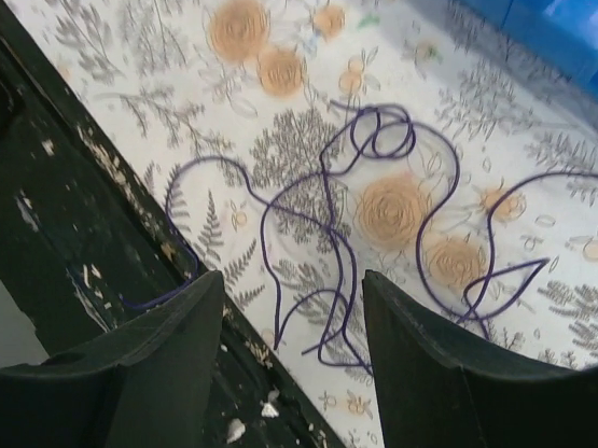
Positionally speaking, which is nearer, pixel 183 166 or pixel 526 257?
pixel 526 257

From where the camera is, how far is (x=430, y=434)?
74 mm

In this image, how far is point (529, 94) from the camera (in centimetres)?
21.2

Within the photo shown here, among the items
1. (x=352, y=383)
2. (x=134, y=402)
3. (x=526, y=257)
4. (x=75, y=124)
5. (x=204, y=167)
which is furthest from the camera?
(x=75, y=124)

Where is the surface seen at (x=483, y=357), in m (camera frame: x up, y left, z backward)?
(-0.023, -0.032, -0.074)

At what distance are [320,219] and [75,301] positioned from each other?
0.191m

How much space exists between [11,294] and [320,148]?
0.263m

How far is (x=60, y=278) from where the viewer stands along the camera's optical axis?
0.305m

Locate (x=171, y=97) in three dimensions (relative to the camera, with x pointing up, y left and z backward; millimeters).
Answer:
(82, 83, -274)

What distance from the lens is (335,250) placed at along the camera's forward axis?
24.3 cm

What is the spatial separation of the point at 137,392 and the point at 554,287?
208 millimetres

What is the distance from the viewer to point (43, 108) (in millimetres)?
314

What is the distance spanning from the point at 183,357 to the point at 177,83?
0.220 metres

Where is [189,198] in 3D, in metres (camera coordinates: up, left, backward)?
(0.016, 0.070, -0.271)

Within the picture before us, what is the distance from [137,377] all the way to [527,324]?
8.04 inches

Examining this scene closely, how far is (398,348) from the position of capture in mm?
98

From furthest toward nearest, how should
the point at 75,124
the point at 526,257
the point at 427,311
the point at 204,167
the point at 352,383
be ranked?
1. the point at 75,124
2. the point at 204,167
3. the point at 352,383
4. the point at 526,257
5. the point at 427,311

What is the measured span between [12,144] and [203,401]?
0.989ft

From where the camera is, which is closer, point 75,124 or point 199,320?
point 199,320

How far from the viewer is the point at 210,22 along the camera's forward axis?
26.5cm

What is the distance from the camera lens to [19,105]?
12.52 inches

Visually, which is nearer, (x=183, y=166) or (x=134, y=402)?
(x=134, y=402)

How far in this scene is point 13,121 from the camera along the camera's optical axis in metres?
0.320
